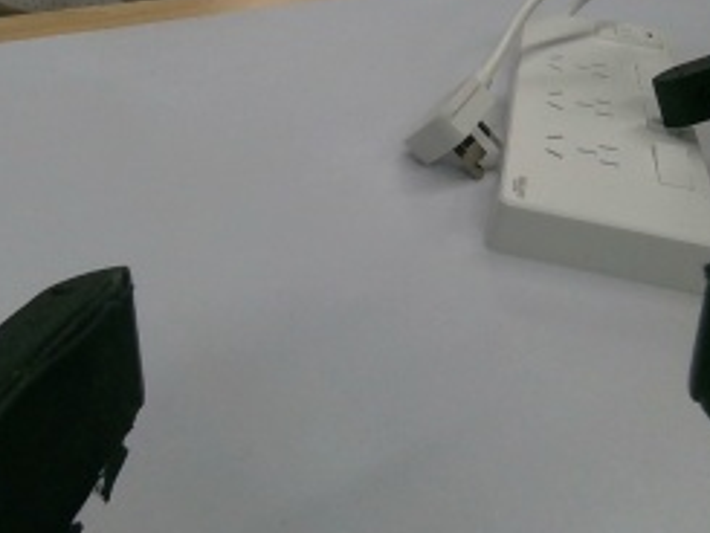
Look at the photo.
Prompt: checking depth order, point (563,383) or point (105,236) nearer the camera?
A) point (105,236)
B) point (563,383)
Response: B

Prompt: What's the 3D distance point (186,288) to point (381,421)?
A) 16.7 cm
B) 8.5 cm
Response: B

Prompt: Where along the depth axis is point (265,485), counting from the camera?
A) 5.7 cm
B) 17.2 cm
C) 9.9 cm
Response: B

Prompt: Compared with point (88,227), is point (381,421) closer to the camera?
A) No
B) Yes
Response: B

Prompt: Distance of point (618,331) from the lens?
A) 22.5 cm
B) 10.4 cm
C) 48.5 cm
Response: A

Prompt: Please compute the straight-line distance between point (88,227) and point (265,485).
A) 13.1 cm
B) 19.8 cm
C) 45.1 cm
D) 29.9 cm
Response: A

